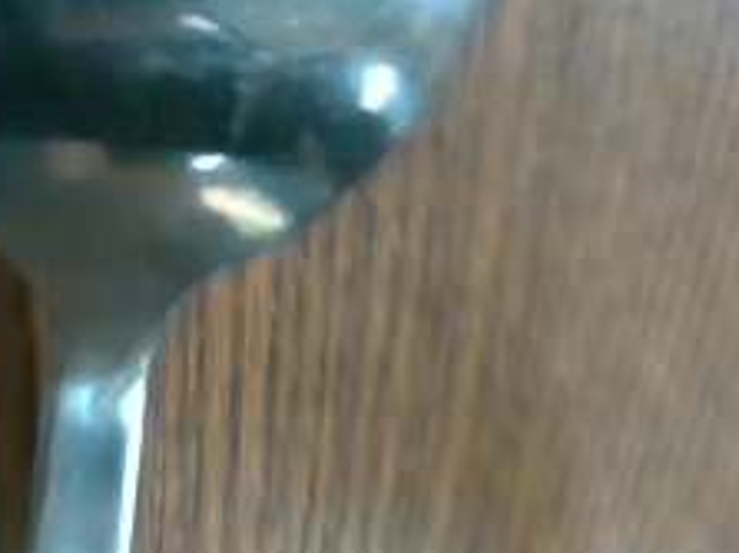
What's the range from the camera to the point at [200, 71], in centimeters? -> Looks like 6.6 centimeters.
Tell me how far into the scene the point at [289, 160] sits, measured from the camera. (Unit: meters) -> 0.070 meters, roughly.
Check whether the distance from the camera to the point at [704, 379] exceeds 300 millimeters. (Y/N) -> N
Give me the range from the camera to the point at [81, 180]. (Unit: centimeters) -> Its depth is about 6.6 centimeters.
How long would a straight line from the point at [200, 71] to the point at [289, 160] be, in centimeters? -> Around 0.8 centimeters, point to point.
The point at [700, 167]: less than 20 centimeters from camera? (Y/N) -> Y
